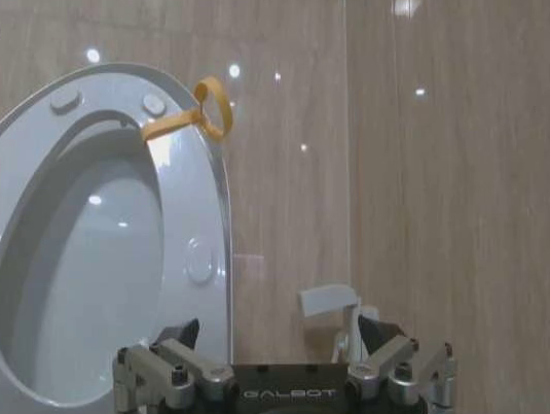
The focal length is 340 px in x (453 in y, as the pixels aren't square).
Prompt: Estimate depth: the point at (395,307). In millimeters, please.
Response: ~583 millimeters.

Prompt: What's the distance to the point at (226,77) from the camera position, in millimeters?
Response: ~856 millimeters.

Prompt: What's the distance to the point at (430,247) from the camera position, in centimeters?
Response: ~49.3 centimeters.

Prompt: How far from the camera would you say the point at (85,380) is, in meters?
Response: ~0.421 meters.

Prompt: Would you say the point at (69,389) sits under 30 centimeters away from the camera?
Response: No.

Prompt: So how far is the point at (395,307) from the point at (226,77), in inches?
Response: ~22.6 inches.

